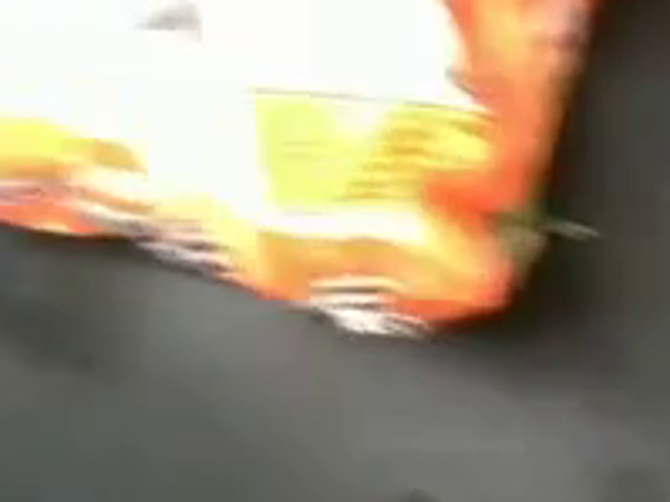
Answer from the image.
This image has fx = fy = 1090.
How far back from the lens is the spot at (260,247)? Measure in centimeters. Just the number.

14.5

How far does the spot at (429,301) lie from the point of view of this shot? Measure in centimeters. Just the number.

13.9

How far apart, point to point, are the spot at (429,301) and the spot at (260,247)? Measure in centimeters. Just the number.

2.3

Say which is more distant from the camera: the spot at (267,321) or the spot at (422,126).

spot at (267,321)

